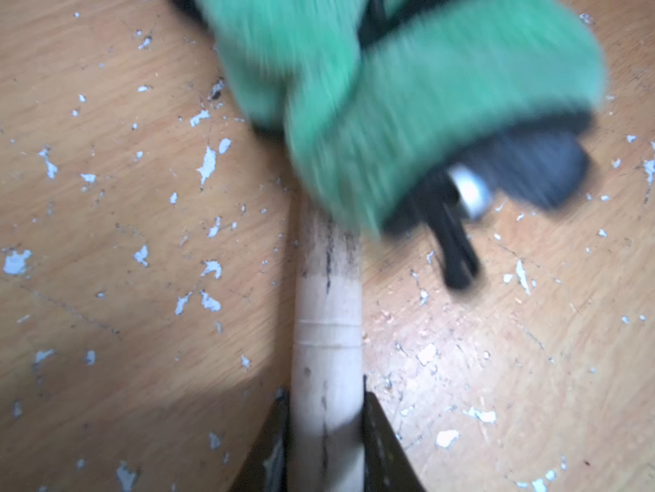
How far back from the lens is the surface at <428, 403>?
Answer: The surface at <428, 403> lies at roughly 10.7cm from the camera.
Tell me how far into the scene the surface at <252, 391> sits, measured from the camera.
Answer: The camera sees the surface at <252, 391> at a depth of 9.8cm.
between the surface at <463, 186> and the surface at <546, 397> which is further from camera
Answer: Of the surface at <463, 186> and the surface at <546, 397>, the one farther from the camera is the surface at <546, 397>.
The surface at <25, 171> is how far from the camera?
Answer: From the viewpoint of this photo, the surface at <25, 171> is 10.0cm away.
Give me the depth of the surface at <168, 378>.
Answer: The distance from the camera to the surface at <168, 378> is 9.5cm.
